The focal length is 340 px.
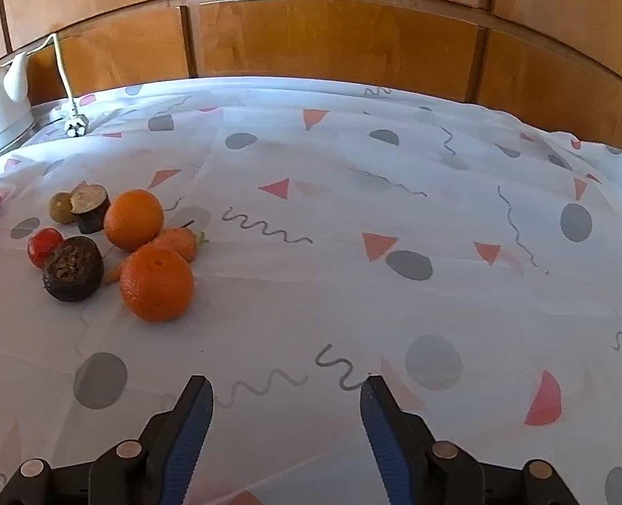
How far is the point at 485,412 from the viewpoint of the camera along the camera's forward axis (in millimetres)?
134

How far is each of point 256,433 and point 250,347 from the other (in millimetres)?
44

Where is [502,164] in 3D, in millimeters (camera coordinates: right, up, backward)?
(187, 90, -290)

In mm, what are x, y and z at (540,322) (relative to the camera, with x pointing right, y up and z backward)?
(142, -38, -174)

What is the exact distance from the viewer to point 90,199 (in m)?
0.211

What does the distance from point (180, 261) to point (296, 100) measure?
28.8 centimetres

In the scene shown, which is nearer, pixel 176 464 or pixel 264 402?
pixel 176 464

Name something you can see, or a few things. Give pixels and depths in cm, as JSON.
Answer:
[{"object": "white cloth", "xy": [349, 214], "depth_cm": 24.0}]

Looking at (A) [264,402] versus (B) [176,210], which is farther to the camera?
(B) [176,210]

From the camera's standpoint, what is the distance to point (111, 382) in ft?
0.438

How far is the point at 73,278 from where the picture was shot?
160 mm

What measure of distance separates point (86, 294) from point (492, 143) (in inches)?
14.50

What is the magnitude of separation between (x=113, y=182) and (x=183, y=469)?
10.61 inches

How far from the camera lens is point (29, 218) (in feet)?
0.743

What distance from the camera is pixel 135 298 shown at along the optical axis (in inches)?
5.79

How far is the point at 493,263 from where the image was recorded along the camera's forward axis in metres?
0.210

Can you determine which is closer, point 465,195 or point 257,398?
point 257,398

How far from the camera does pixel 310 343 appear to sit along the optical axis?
0.161 meters
